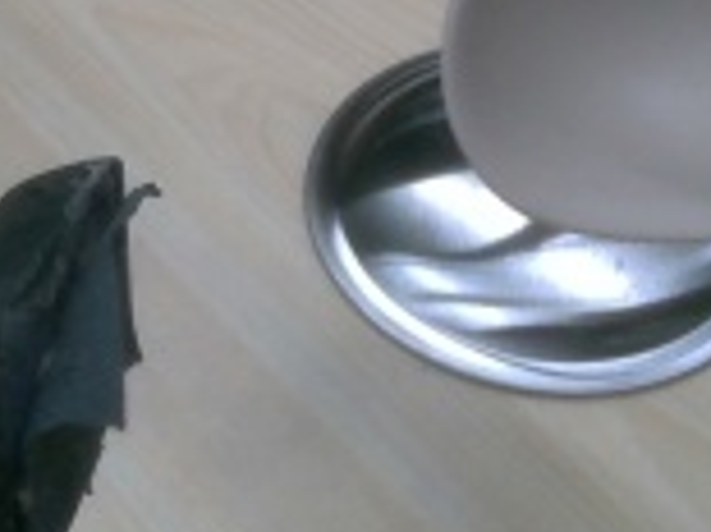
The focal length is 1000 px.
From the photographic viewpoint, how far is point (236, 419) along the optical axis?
0.880 feet

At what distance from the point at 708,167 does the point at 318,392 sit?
133 mm

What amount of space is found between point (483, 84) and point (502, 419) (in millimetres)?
125

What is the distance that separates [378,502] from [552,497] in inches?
1.71

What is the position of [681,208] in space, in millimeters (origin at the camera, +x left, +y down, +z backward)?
(-57, -10, -174)

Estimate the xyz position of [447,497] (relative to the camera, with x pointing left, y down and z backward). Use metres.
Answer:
(-0.023, 0.057, -0.256)

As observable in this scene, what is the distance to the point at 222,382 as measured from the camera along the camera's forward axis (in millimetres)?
274

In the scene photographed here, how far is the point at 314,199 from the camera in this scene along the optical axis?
1.020 ft

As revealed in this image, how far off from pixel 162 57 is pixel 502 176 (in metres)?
0.21

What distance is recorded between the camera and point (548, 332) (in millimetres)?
282

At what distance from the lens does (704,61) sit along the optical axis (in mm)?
170

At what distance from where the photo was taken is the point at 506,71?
16.7 cm

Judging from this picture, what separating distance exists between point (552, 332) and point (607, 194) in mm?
114

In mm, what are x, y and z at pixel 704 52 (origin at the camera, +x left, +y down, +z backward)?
(-60, -37, -169)

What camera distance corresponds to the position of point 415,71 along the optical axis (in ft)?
1.13

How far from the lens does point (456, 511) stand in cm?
25.4

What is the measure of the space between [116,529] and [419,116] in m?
0.16

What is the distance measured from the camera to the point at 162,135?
33.0 cm
